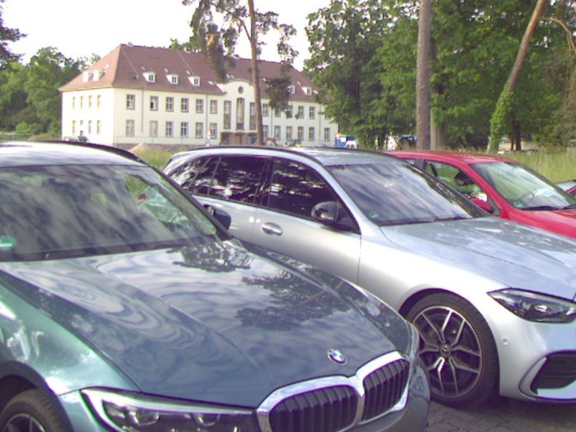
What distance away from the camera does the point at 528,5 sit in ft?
168

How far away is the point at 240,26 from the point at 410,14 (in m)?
16.7

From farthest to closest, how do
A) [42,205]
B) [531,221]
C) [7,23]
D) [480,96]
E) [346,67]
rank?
1. [346,67]
2. [480,96]
3. [7,23]
4. [531,221]
5. [42,205]

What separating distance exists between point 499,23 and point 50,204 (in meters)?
52.4

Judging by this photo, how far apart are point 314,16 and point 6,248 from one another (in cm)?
7517

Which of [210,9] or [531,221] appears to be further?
[210,9]

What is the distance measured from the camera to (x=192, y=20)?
56.2 metres

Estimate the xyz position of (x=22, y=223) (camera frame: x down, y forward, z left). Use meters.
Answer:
(0.05, 5.19, 1.92)

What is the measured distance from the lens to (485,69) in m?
50.4

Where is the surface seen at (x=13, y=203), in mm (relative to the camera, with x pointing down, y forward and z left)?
(-88, 5323, 2040)

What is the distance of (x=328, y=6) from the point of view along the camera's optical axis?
7809 cm

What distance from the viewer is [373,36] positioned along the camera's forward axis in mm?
73013

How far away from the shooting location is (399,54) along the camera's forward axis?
5002 centimetres

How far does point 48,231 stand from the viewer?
4.51 meters

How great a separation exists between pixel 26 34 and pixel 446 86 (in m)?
28.6

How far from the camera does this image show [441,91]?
50.6 metres

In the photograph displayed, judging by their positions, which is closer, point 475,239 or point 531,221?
point 475,239

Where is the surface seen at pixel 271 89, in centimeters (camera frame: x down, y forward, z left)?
(-996, 5890, 138)

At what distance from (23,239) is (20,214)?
0.22 meters

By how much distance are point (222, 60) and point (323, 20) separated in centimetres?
2313

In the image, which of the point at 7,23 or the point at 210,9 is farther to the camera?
the point at 210,9

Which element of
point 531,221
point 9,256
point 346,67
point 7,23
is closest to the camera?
point 9,256

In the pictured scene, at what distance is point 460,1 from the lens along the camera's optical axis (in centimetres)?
5168
